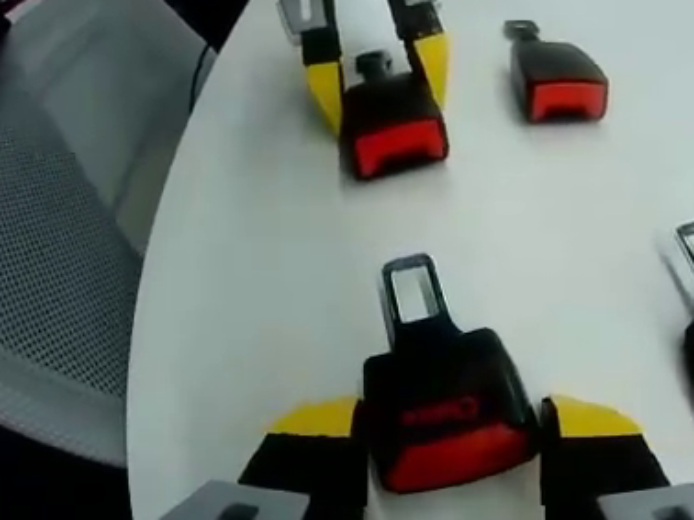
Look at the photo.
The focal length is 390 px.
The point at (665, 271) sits 12 centimetres from the camera.
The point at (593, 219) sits 15 centimetres from the camera.
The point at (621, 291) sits 13 centimetres from the camera.
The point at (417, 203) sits 18 centimetres from the camera.
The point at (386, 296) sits 16 centimetres from the camera.
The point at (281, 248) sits 19 centimetres from the camera.
